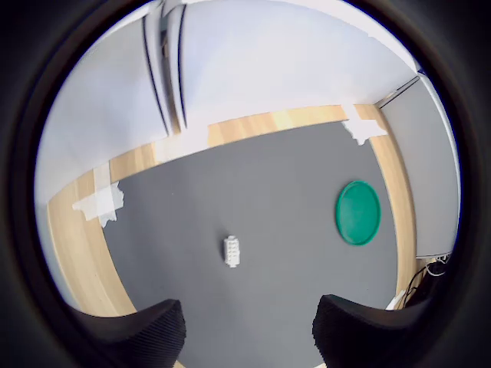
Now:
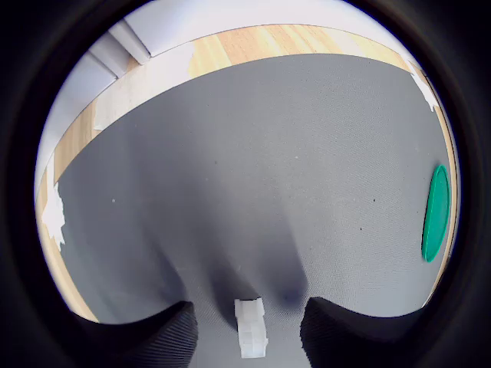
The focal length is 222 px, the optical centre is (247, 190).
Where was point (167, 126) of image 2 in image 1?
[199, 167]
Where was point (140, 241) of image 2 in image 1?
[183, 212]
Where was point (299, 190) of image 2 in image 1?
[248, 194]
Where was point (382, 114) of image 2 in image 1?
[294, 161]
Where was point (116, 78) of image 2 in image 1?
[168, 135]
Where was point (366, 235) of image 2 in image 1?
[281, 215]
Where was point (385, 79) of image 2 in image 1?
[305, 138]
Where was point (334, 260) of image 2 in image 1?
[265, 224]
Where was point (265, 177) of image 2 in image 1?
[235, 189]
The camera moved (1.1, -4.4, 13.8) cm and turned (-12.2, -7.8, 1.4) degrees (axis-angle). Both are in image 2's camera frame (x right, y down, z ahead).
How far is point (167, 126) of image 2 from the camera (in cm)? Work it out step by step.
Match in image 1: (199, 167)
Lens distortion: too large to triangulate
Depth ≈ 7.8 cm
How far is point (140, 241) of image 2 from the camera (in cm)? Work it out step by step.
Match in image 1: (183, 212)
Lens distortion: too large to triangulate
Depth ≈ 7.9 cm
